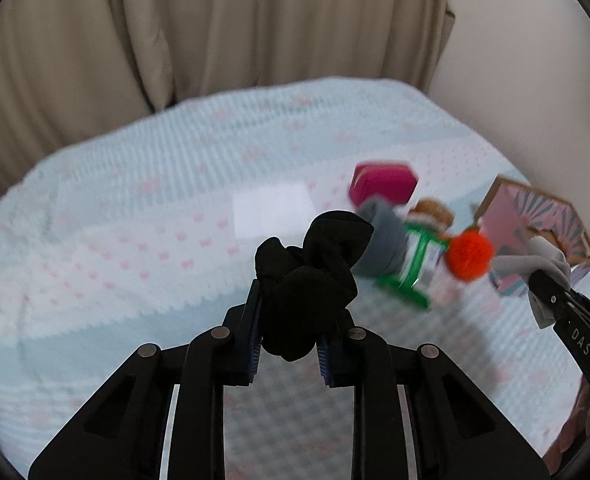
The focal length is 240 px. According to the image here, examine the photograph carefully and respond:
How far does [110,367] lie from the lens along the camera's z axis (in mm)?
192

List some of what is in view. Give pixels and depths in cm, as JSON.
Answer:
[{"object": "bed", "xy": [111, 300], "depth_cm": 24.2}, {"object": "white folded cloth", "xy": [273, 213], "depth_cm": 34.4}, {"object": "black cloth", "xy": [309, 276], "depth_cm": 8.5}]

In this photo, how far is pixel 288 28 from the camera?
1.781 ft

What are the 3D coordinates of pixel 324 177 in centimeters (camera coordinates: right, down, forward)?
(5.0, -10.6, 40.4)

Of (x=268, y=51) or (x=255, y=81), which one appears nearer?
(x=268, y=51)

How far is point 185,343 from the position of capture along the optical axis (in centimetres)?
22.9

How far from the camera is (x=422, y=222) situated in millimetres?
325

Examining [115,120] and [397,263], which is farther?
[115,120]

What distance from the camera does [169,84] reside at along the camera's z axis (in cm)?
51.8

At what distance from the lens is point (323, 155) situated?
0.445 meters

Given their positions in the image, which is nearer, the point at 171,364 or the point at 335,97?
the point at 171,364

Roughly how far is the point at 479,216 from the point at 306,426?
1.404 ft

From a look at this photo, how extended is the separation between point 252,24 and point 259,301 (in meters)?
0.774

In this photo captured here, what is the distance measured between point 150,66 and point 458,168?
32.06 inches

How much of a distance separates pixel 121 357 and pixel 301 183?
361 mm

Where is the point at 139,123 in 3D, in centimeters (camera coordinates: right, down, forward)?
(-40.7, -30.1, 49.4)

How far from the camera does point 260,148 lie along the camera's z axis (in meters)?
0.443

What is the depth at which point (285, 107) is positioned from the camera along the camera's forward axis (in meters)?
0.526
